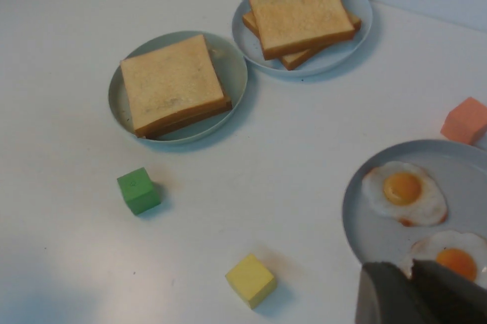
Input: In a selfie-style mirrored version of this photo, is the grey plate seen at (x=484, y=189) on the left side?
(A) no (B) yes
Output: B
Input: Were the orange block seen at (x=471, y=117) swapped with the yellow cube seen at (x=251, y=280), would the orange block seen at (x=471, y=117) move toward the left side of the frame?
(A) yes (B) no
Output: A
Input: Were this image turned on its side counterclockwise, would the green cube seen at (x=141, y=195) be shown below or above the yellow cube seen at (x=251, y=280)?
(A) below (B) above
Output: A
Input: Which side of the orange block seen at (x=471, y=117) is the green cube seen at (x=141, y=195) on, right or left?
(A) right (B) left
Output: B
